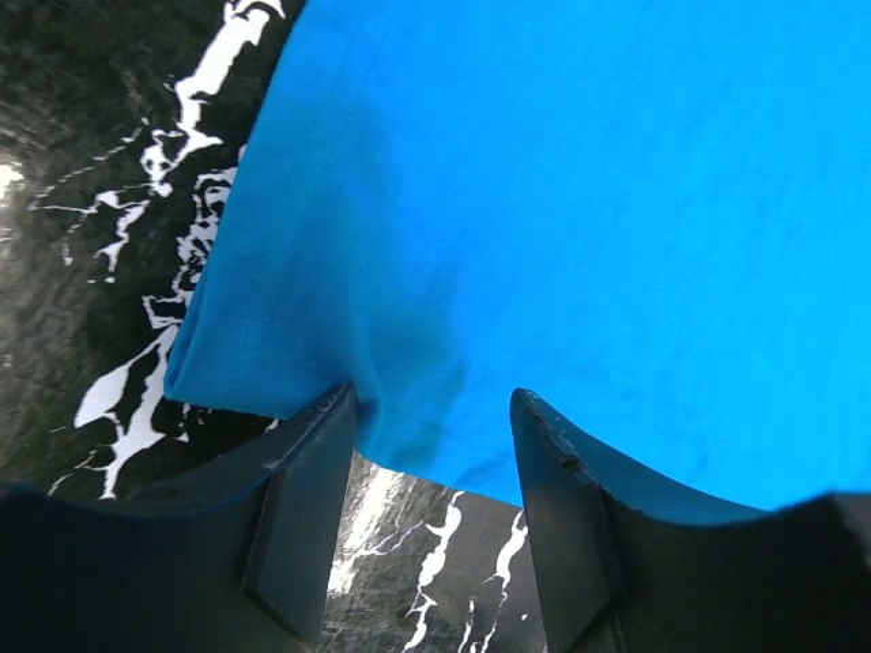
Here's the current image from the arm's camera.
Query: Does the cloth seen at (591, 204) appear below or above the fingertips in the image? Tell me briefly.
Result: The cloth seen at (591, 204) appears above the fingertips in the image.
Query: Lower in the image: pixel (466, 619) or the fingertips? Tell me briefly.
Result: In the image, pixel (466, 619) appears lower than the fingertips.
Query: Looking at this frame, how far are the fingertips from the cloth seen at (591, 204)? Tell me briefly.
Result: I'd put it at 9.3 cm.
